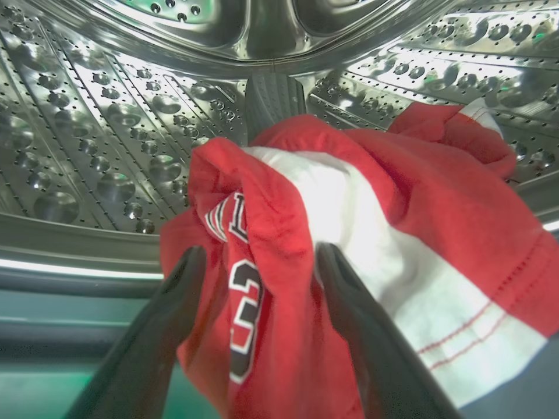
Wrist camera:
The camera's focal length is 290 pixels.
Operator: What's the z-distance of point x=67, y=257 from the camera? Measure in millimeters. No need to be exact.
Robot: Approximately 108 mm.
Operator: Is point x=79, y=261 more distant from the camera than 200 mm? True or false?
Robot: False.
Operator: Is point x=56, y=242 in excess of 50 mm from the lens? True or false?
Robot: True.
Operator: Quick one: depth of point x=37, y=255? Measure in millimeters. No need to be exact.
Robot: Approximately 105 mm.
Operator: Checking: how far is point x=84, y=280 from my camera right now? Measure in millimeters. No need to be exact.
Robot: Approximately 106 mm.
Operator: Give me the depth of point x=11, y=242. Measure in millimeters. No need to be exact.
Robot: Approximately 105 mm.
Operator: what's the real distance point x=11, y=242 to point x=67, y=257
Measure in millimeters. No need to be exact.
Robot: Approximately 23 mm.
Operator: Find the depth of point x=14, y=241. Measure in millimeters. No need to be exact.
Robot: Approximately 106 mm.
